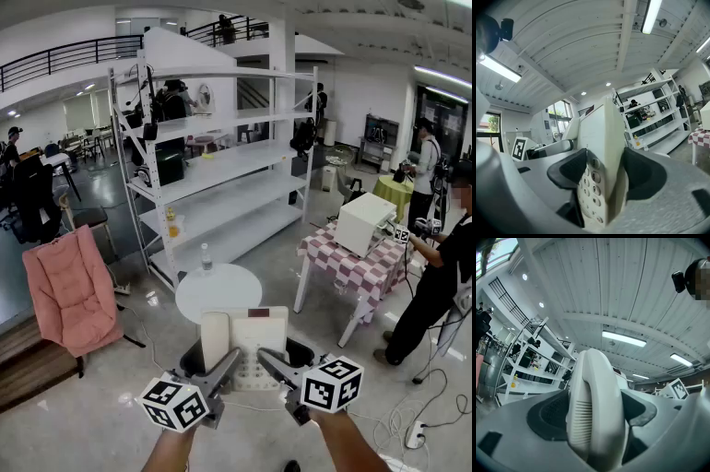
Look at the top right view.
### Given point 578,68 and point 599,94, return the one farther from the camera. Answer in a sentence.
Between point 578,68 and point 599,94, the more distant from the lens is point 599,94.

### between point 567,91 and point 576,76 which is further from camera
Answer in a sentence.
Seen from the camera, of point 567,91 and point 576,76 the further one is point 567,91.

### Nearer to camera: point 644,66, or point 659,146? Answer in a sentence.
Comparing point 644,66 and point 659,146, the smaller distance from the camera belongs to point 659,146.

